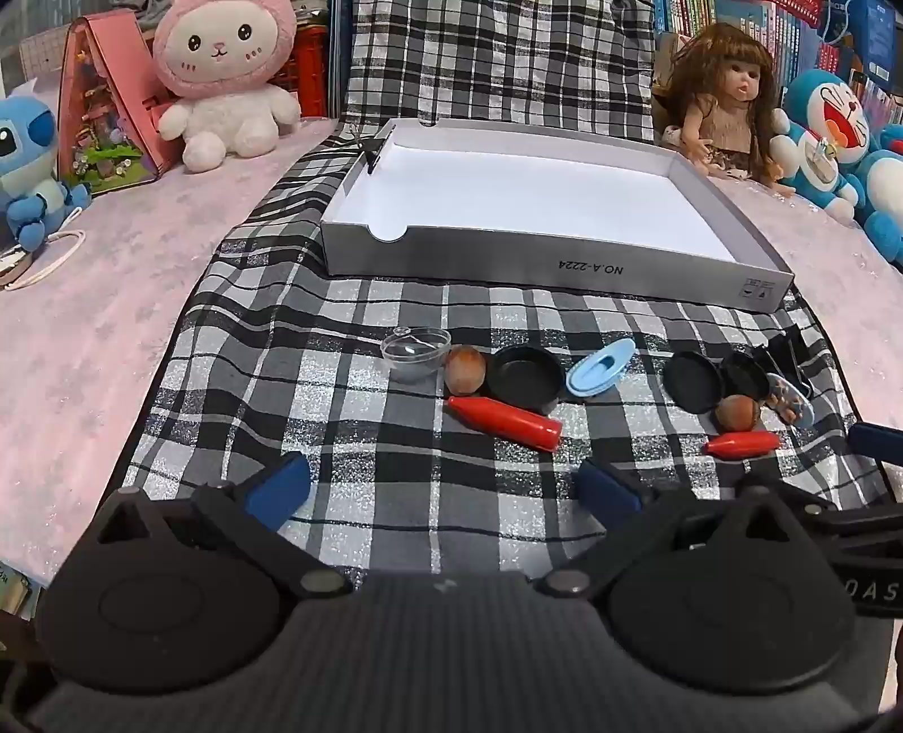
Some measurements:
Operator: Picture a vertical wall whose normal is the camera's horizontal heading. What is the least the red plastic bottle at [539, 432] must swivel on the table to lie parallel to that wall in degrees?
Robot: 21 degrees
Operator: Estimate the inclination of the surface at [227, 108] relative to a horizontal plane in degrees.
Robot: 80 degrees
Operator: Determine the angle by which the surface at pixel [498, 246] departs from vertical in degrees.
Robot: 0 degrees
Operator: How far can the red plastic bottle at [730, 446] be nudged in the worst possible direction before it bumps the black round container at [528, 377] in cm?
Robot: 7.0 cm
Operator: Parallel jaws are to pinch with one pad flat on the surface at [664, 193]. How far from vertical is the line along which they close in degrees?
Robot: 1 degree
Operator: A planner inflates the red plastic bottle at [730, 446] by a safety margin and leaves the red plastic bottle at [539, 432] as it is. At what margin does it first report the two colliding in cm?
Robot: 6.8 cm
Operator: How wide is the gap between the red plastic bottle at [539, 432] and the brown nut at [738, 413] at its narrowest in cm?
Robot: 8.2 cm
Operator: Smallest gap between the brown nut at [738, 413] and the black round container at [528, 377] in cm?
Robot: 7.7 cm
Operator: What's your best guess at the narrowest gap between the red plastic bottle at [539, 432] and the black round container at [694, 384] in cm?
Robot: 6.5 cm
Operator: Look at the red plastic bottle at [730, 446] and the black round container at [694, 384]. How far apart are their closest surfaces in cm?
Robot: 1.8 cm
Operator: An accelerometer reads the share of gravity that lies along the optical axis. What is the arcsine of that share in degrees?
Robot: 48 degrees
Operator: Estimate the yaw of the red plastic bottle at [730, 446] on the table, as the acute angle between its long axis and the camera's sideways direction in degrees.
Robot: 5 degrees
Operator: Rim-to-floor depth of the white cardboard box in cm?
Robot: 3.2 cm
